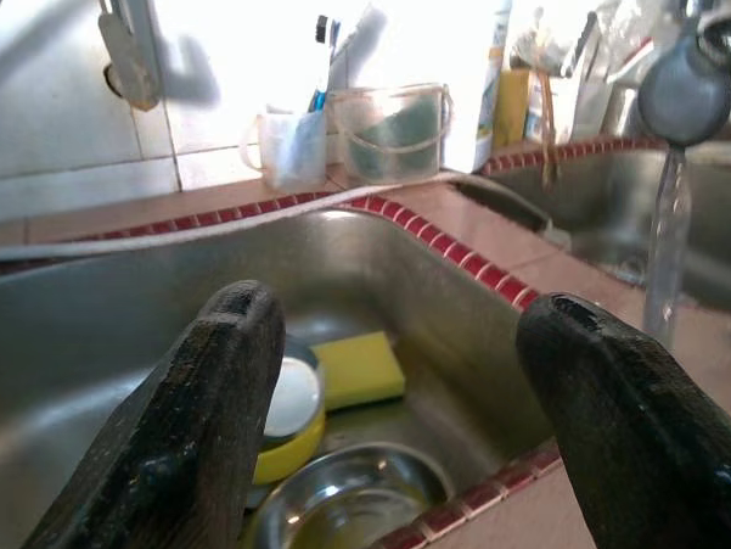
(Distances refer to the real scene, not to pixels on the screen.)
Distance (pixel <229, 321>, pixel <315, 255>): 16.3 inches.
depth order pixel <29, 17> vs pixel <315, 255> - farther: Pixel <315, 255>.
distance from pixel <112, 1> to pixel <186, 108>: 4.3 inches.
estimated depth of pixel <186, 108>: 18.2 inches.
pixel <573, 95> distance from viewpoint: 24.6 inches.
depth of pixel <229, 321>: 3.2 inches.
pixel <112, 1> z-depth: 14.6 inches.
